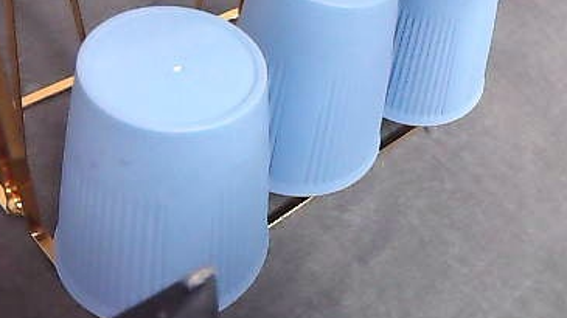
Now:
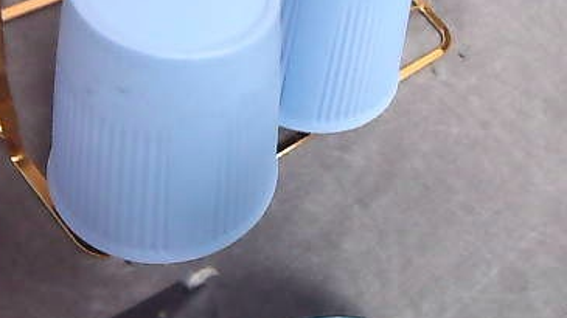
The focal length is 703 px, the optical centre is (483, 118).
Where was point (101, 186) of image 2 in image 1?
[110, 254]
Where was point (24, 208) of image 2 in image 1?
[42, 280]
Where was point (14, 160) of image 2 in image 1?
[34, 236]
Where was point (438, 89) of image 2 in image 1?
[431, 147]
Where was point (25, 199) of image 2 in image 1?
[43, 271]
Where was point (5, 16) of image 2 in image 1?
[25, 103]
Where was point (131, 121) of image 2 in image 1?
[135, 192]
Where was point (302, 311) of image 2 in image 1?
out of view
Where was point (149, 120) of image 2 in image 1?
[151, 189]
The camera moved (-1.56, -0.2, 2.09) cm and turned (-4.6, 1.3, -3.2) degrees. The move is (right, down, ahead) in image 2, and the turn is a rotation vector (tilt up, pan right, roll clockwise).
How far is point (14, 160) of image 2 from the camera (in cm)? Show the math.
Same point in image 1: (34, 236)
Lens distortion: small
With the camera's turn undone = (34, 236) rotated by (4.6, -1.3, 3.2) degrees = (11, 154)
Shift in y = 154 - 160 = -6 px, too small to triangulate
Depth: about 30.0 cm
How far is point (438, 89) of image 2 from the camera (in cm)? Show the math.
Same point in image 1: (431, 147)
Lens distortion: small
With the camera's turn undone = (431, 147) rotated by (4.6, -1.3, 3.2) degrees = (415, 87)
Shift in x = 415 - 438 = -23 px
Pixels from centre = 415 - 483 = -68 px
Depth = (focal length * move right - pixels from centre * move ahead) / shift = (703 * (-1.56) - (-68) * 2.09) / (-23) = (-1096.68 - (-142.12)) / (-23) = -954.56 / (-23) = 41.5 cm
